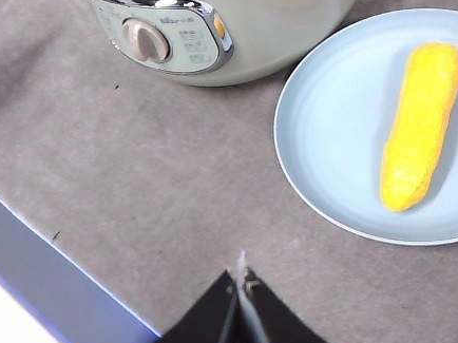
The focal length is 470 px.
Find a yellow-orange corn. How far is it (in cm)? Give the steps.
Pixel: (421, 121)
Opposite edges: (397, 212), (442, 42)
Apparent size = √((442 - 397)² + (212 - 42)²) = 176 px
Physical size ≈ 12.9 cm
Distance from the camera = focal length · physical size / apparent size = 470 · 12.9 / 176 = 34.4 cm
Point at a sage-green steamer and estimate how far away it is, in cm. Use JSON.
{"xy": [294, 0], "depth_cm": 34.6}
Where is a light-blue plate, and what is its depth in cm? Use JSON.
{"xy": [326, 138], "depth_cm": 37.5}
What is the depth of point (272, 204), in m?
0.369
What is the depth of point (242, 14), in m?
0.338
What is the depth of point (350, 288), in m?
0.325
